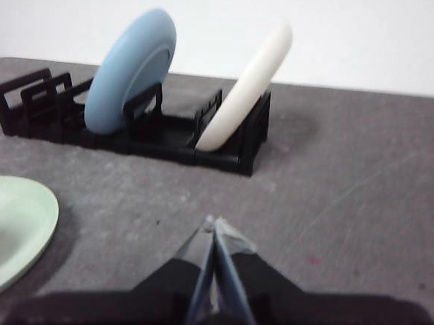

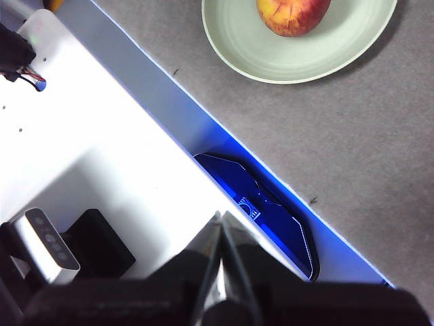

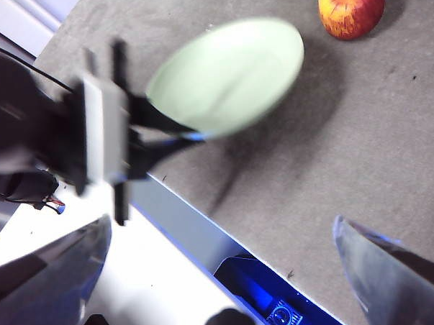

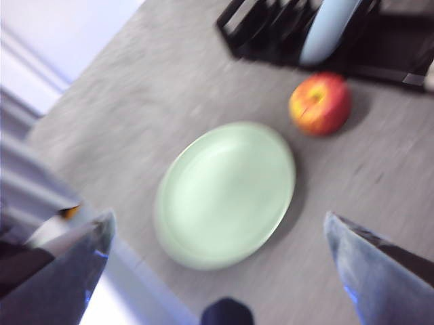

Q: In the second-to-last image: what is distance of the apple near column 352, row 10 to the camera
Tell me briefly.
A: I'd estimate 35 cm.
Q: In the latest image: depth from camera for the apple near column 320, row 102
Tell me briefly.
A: Estimated at 36 cm.
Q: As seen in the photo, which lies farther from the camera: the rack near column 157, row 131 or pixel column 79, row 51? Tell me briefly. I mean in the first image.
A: The more distant is pixel column 79, row 51.
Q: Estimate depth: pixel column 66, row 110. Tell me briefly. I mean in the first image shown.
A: It's 50 cm away.
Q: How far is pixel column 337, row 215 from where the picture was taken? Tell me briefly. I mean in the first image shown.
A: I'd say 37 cm.
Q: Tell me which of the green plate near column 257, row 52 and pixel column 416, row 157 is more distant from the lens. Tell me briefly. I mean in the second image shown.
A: The green plate near column 257, row 52 is further.
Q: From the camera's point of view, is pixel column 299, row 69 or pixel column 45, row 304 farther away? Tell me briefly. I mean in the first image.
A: Pixel column 299, row 69 is the farther one.
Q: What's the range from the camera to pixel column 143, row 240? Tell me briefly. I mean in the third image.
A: It's about 44 cm away.
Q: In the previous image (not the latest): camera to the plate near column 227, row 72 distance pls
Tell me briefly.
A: 44 cm.
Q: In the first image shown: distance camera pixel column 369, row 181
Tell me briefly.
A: It's roughly 42 cm from the lens.
